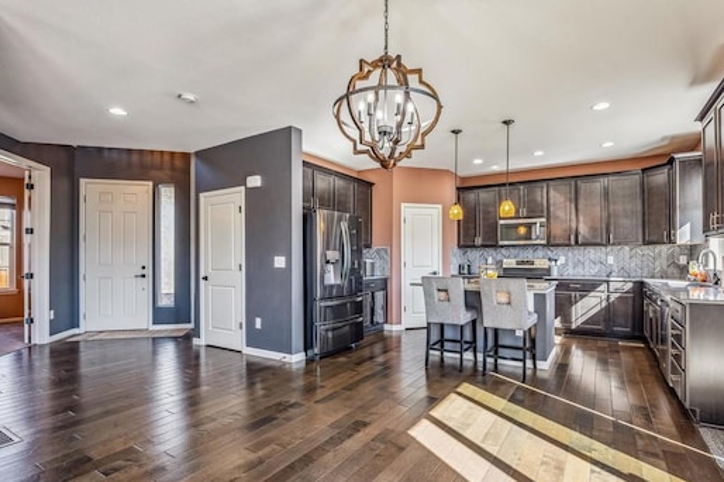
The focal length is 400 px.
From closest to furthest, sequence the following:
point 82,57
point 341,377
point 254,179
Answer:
point 82,57 < point 341,377 < point 254,179

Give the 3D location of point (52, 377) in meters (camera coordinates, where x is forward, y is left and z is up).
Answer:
(4.20, 3.09, -1.38)

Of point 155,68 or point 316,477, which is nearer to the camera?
point 316,477

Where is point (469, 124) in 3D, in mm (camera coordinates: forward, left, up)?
(4578, -1272, 1350)

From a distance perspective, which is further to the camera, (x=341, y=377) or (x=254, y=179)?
(x=254, y=179)

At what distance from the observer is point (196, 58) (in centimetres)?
321

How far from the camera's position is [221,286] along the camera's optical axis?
213 inches

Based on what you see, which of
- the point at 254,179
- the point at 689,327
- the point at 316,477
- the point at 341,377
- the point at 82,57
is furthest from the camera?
the point at 254,179

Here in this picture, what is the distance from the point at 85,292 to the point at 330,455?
5610mm

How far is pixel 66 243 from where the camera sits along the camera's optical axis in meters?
6.19

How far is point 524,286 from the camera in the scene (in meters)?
3.72

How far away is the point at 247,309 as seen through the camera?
5.11 m

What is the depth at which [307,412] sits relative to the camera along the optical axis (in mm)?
3092

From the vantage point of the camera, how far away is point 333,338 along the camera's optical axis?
4901 millimetres

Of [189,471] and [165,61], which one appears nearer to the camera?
[189,471]

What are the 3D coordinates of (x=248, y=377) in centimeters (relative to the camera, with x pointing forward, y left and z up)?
(409, 114, -139)

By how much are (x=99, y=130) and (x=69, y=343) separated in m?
2.90

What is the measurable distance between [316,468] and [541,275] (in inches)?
208

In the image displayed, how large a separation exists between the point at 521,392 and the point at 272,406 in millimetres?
2173

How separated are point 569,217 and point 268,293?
4.76m

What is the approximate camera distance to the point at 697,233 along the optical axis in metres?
4.50

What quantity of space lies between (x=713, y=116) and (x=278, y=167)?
427cm

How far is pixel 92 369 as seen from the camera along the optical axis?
4.42 meters
